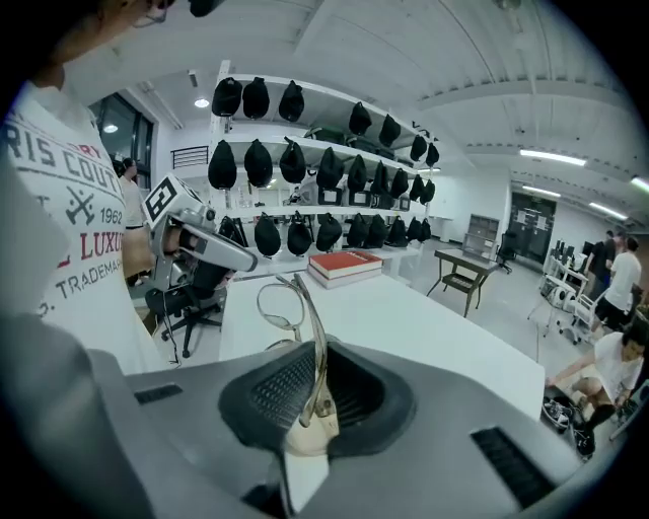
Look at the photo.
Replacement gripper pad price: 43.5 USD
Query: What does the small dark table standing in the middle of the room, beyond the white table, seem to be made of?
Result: It seems to be made of wood.
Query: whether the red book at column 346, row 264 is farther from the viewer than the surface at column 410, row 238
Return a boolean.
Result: false
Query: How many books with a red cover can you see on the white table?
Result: There is one book with a red cover.
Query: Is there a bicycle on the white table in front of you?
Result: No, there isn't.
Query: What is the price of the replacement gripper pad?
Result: The replacement gripper pad costs 43.5 USD.
